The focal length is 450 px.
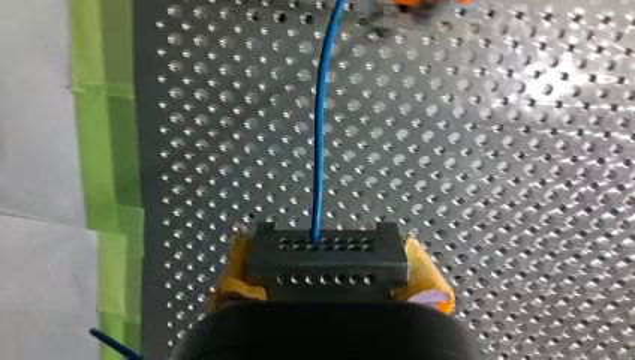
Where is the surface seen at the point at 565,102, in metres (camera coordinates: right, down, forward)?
(0.182, -0.066, 0.335)

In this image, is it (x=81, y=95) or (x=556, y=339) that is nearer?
(x=81, y=95)

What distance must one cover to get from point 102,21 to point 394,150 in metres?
0.245

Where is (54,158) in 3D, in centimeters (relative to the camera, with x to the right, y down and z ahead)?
(-22.3, -2.9, 38.1)

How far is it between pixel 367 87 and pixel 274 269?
0.826ft

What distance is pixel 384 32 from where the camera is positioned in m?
0.331

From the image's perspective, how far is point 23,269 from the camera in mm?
421

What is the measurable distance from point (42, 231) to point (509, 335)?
0.424 metres

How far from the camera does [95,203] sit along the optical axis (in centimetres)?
39.0

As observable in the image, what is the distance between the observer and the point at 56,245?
16.01 inches

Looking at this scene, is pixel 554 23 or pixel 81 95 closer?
pixel 554 23

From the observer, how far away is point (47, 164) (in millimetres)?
383

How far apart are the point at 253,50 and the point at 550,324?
335mm

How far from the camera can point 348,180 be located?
36.9 cm

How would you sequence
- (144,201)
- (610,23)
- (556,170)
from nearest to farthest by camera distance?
(610,23)
(556,170)
(144,201)

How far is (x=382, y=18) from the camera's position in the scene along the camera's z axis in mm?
328

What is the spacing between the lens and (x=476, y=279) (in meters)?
0.381

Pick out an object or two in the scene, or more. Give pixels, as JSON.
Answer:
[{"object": "connector", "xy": [327, 260]}]
